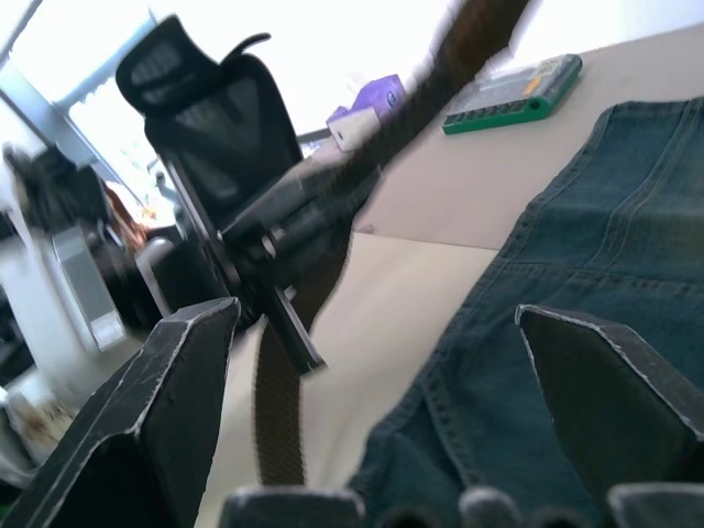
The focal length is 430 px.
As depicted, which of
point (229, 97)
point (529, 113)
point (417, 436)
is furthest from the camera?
point (229, 97)

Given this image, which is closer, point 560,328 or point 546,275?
point 560,328

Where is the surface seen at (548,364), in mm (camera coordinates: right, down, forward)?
(43, 22, 93)

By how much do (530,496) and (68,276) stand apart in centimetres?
20.1

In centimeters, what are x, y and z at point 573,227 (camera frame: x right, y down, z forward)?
(15.9, -2.5, 30.7)

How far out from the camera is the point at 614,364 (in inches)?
2.78

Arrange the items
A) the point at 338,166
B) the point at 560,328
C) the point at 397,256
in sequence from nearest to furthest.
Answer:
the point at 560,328 < the point at 338,166 < the point at 397,256

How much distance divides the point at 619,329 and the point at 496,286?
0.751ft

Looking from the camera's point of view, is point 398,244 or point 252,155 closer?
point 398,244

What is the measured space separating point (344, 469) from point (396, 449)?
0.042m

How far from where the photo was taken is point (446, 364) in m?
0.270

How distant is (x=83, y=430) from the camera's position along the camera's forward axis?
58 millimetres

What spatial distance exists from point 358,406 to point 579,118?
0.365 metres

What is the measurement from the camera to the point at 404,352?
0.303m

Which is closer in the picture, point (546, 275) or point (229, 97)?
point (546, 275)

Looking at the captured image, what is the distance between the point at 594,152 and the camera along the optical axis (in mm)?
366

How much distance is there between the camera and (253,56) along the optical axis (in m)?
0.906

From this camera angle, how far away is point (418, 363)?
0.290 metres

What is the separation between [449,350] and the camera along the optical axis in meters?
0.277

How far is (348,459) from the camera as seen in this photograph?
261 mm

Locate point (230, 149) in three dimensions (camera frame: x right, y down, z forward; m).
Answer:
(-0.286, -0.265, 1.013)
